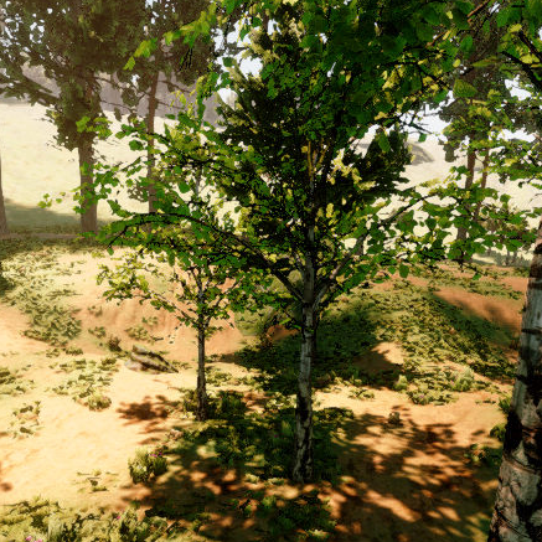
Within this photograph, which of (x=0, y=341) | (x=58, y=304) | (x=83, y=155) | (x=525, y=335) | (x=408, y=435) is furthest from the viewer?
(x=83, y=155)

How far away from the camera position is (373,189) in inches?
526

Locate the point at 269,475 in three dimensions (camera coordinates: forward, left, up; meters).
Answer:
(6.79, 0.03, -3.72)

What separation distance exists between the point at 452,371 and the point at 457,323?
17.9 ft

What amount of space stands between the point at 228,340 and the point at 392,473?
1154 centimetres

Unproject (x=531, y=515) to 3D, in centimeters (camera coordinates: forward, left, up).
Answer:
(348, -233, -221)

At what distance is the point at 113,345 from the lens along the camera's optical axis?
16.1m

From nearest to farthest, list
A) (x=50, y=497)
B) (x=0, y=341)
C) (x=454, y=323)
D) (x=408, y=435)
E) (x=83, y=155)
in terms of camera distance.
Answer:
(x=50, y=497), (x=408, y=435), (x=0, y=341), (x=454, y=323), (x=83, y=155)

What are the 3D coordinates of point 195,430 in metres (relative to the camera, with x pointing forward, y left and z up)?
(8.61, 1.75, -3.69)

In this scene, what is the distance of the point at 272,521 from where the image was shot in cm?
555

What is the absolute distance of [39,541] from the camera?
4584mm

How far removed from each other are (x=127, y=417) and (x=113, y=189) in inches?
1871

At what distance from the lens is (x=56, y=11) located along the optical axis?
1049 inches

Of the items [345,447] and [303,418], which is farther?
[345,447]

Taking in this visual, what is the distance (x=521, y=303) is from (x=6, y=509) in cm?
2281

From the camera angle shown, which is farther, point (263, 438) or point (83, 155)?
point (83, 155)

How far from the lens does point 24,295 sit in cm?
1739

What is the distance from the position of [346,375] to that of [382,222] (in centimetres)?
830

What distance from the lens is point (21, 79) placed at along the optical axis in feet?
83.3

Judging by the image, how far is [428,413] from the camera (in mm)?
10171

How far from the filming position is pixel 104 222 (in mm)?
37791

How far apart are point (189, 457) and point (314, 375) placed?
269 inches

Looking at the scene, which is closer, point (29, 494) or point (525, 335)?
point (525, 335)
